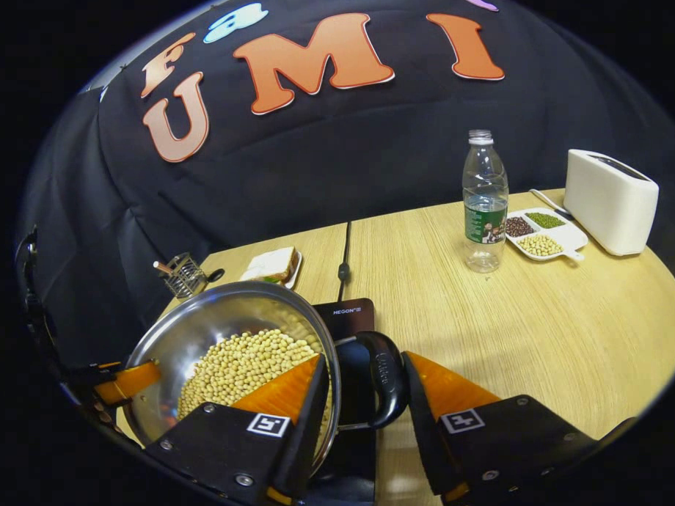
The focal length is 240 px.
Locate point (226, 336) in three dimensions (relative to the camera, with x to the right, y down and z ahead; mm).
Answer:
(-139, 115, 250)

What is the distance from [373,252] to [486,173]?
265mm

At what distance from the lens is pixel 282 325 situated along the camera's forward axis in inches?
9.04

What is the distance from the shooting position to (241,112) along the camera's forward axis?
0.46 m

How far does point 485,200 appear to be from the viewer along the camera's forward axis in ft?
0.78

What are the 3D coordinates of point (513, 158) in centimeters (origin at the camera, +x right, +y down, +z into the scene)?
(47.6, -30.0, 45.9)

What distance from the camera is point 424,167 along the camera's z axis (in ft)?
1.73

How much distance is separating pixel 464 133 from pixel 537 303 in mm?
484

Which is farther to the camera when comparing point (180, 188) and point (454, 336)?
point (180, 188)

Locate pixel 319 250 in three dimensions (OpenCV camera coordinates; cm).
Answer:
(-3.9, -0.6, 50.2)

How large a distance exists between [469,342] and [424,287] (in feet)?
0.41

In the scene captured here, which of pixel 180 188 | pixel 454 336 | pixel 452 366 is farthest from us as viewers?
pixel 180 188

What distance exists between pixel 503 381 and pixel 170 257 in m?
1.00

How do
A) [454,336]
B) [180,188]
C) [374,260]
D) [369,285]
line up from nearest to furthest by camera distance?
1. [454,336]
2. [369,285]
3. [374,260]
4. [180,188]

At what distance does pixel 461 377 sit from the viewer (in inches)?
3.68

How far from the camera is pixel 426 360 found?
0.12 metres

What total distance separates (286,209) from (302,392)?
1.939ft

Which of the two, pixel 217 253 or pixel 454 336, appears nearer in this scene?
pixel 454 336

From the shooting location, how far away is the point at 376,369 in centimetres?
11.9

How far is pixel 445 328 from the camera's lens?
255mm

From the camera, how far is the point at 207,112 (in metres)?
0.45

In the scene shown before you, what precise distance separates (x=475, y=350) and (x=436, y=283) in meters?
0.14
